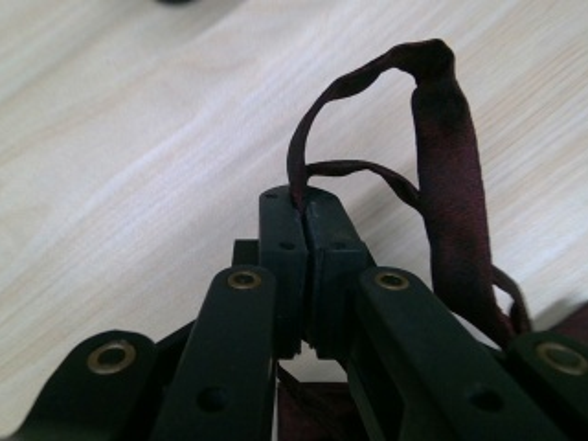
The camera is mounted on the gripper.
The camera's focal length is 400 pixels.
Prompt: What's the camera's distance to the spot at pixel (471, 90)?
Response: Estimated at 15.7 cm.

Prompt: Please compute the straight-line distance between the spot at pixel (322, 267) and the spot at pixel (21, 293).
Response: Roughly 13.5 cm.

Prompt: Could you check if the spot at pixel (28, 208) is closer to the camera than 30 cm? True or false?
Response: true

